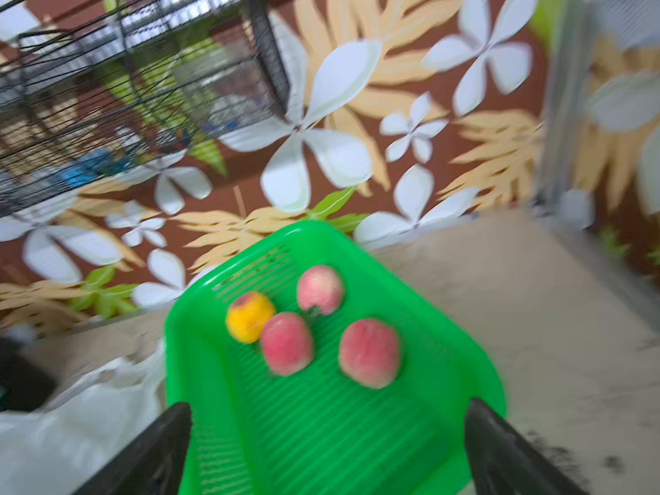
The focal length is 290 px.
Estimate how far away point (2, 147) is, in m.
0.43
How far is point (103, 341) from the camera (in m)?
0.58
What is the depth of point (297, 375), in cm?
37.9
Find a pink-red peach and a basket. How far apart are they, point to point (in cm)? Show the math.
Pink-red peach: at (319, 292), depth ≈ 39.8 cm
Basket: at (305, 439), depth ≈ 31.8 cm
Difference across the image ≈ 14.3 cm
Depth difference = 39.8 - 31.8 = 8.0 cm
Total distance = sqrt(difference across the image^2 + depth difference^2) = sqrt(14.3^2 + 8.0^2) = 16.4 cm
